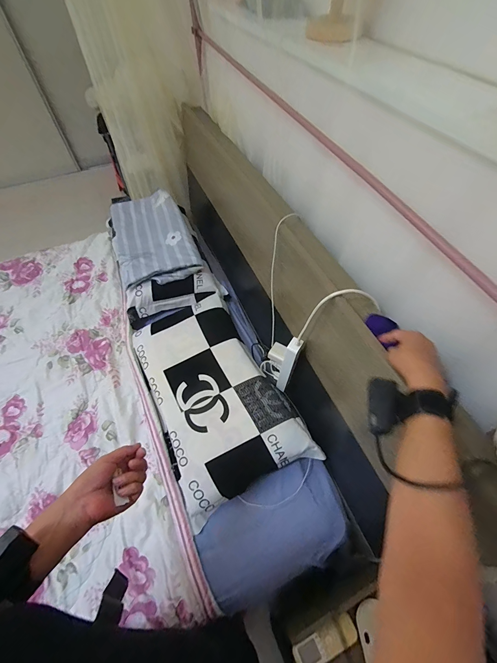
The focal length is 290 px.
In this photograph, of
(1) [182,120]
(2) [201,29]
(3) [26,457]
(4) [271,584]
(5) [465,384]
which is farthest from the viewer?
(1) [182,120]

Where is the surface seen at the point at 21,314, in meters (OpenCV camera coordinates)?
(-0.879, -0.065, 1.123)

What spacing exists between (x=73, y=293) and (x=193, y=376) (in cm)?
68.6

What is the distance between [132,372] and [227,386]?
0.333m

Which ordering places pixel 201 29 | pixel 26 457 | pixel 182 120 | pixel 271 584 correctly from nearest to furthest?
1. pixel 271 584
2. pixel 26 457
3. pixel 201 29
4. pixel 182 120

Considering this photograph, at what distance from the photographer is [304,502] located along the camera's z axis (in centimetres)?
74.6

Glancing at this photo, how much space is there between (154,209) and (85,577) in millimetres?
1229

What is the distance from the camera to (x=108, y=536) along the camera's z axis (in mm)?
728

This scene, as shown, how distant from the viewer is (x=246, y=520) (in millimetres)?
741

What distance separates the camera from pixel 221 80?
97.9cm

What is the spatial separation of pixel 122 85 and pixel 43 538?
1458 millimetres

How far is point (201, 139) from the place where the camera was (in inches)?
47.49

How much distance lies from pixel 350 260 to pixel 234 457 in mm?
568

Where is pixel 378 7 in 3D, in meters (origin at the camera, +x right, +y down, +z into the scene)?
(0.249, -0.620, 0.556)

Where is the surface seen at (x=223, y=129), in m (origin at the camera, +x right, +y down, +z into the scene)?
(-0.090, -0.714, 1.029)

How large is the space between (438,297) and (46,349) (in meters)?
1.199

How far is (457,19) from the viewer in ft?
1.753

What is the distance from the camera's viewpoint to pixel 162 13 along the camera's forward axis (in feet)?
3.852

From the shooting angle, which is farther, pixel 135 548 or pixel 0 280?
pixel 0 280

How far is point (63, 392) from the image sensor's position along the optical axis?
3.107 feet

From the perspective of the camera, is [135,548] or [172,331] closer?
[135,548]

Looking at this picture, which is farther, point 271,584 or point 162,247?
point 162,247

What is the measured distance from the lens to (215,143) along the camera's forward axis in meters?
1.110
